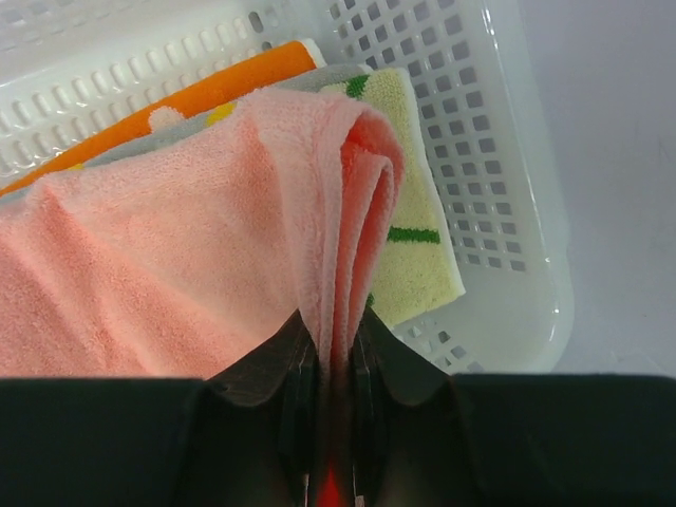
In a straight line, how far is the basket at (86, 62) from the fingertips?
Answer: 17.2 cm
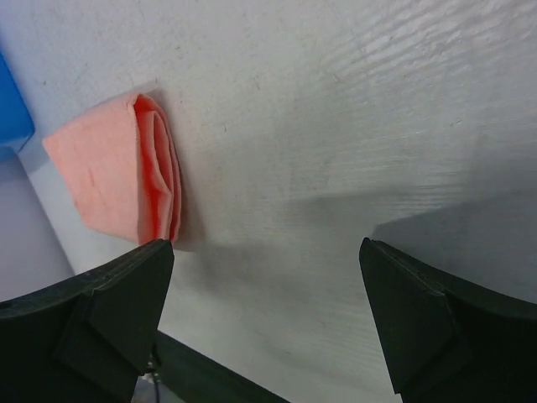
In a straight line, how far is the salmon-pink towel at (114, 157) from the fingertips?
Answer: 18.4 cm
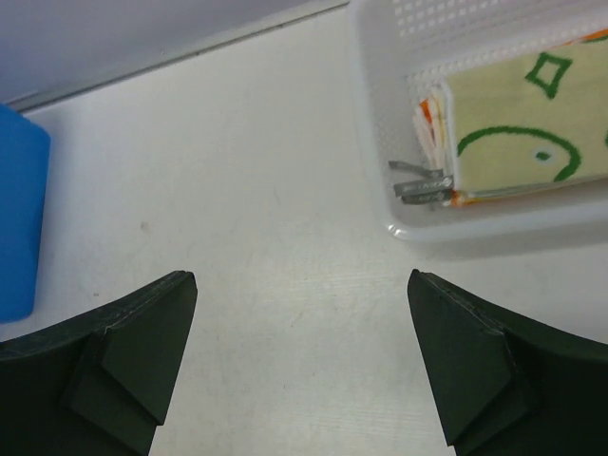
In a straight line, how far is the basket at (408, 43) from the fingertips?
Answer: 36.4 cm
